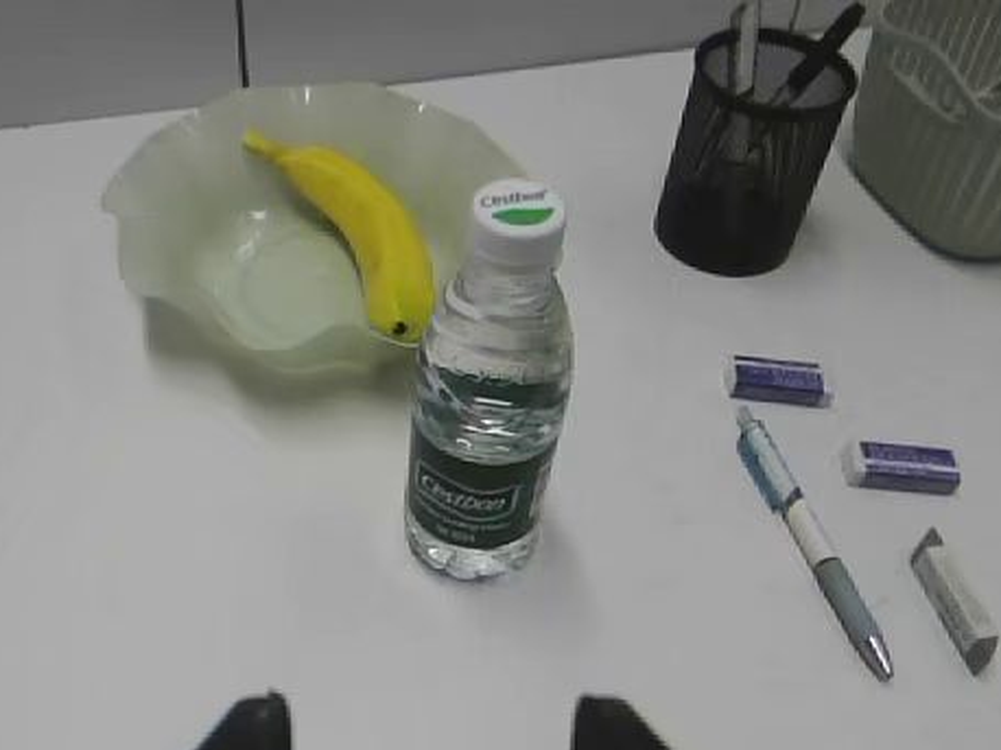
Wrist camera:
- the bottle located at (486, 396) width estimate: 5.6 centimeters
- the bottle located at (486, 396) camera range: 37.5 centimeters
